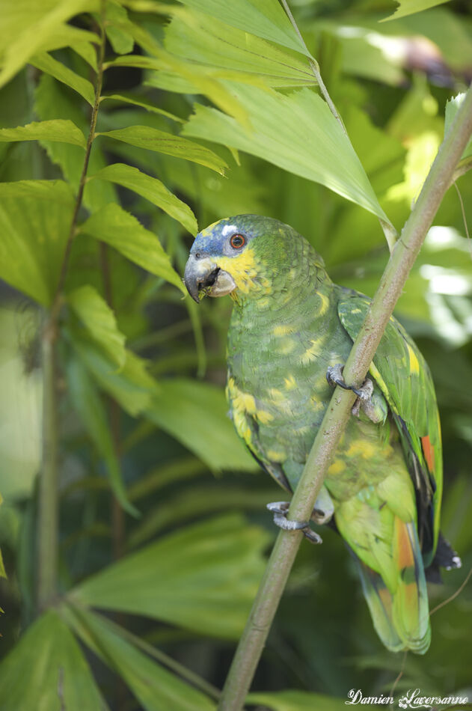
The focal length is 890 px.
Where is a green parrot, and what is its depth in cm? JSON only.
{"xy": [298, 397], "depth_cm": 58.0}
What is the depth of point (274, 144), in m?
0.493
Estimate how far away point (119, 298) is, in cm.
77.7
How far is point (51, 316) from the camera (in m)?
0.702
